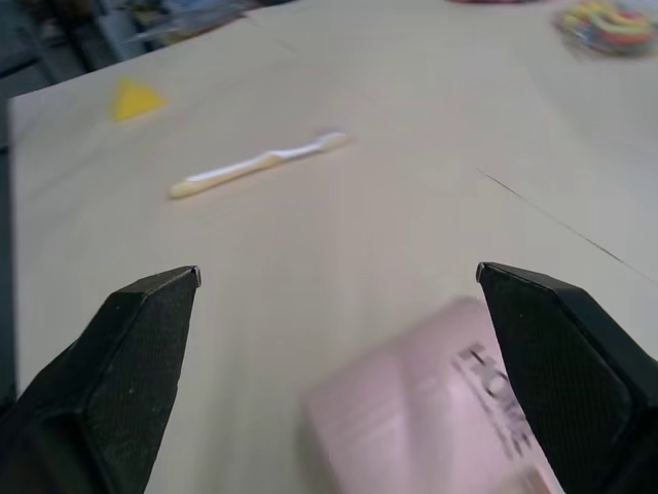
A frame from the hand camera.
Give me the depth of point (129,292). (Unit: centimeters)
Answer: Point (129,292) appears at a camera distance of 7.6 cm.
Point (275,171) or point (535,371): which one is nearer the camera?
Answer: Between point (535,371) and point (275,171), the nearer to the camera turns out to be point (535,371).
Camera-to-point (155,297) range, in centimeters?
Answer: The depth of point (155,297) is 7.8 cm.
